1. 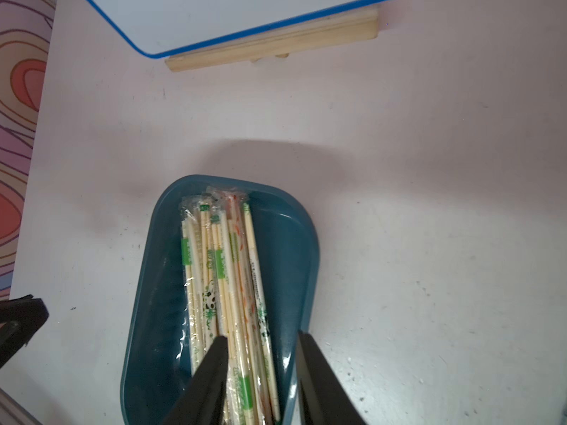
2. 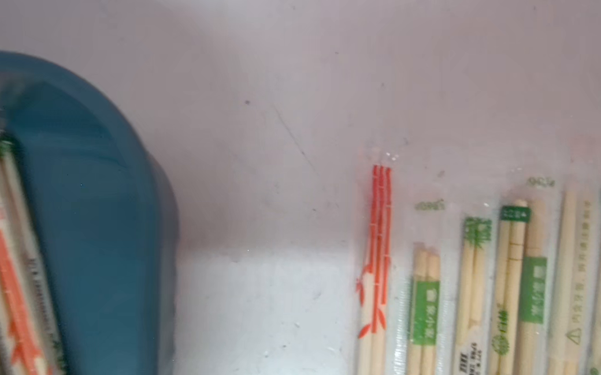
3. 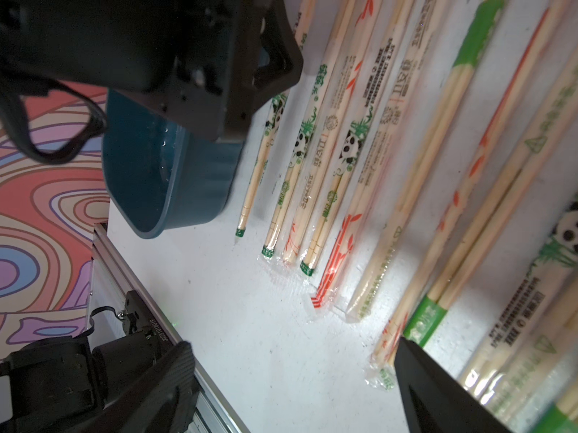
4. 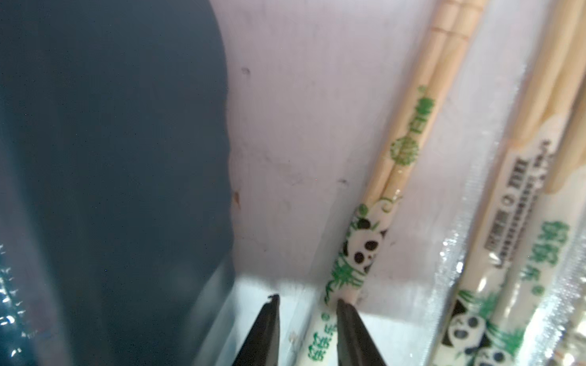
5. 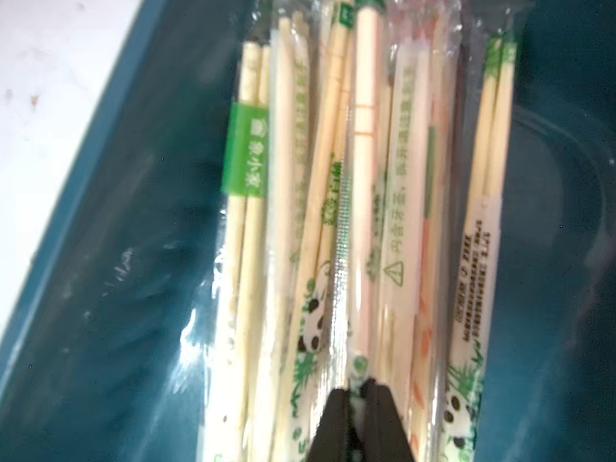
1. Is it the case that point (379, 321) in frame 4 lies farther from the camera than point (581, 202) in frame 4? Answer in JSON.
{"estimate": true}
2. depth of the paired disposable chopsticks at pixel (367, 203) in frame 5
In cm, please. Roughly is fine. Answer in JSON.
{"estimate_cm": 10}
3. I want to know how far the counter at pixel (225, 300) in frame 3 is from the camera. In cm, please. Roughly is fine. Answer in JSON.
{"estimate_cm": 25}
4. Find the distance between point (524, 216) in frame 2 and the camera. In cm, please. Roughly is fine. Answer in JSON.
{"estimate_cm": 18}
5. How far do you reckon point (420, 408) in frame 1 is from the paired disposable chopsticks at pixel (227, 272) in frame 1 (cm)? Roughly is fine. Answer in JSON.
{"estimate_cm": 20}
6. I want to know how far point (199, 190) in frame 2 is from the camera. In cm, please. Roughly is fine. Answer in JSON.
{"estimate_cm": 17}
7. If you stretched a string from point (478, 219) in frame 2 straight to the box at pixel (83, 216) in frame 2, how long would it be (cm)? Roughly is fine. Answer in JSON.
{"estimate_cm": 17}
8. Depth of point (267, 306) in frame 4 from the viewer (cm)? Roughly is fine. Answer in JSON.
{"estimate_cm": 9}
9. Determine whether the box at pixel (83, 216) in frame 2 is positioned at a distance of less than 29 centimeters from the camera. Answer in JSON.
{"estimate": true}
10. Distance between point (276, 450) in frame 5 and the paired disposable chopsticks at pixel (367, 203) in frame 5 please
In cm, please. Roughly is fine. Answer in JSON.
{"estimate_cm": 7}
